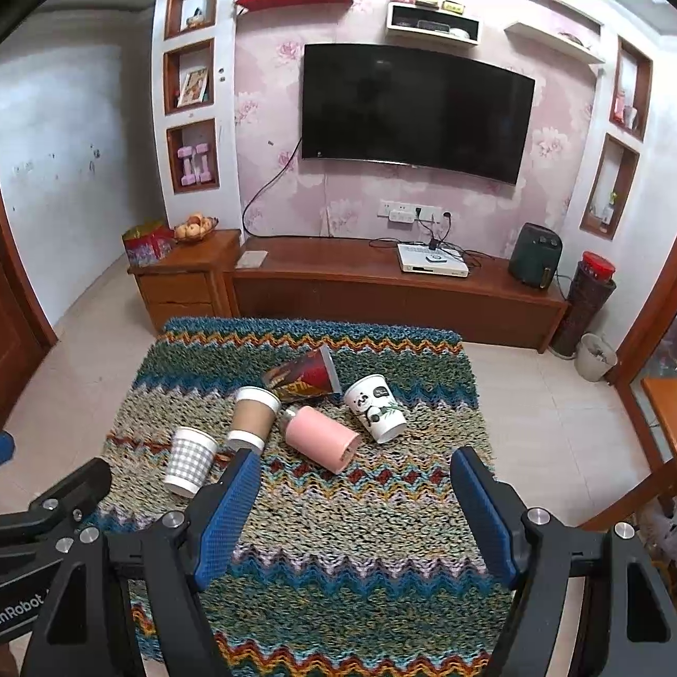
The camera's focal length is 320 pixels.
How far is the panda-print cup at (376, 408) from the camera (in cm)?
46.5
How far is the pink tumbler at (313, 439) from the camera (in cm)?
43.4
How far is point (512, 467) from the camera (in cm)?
117.1
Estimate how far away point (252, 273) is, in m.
1.380
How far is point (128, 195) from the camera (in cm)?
196.1
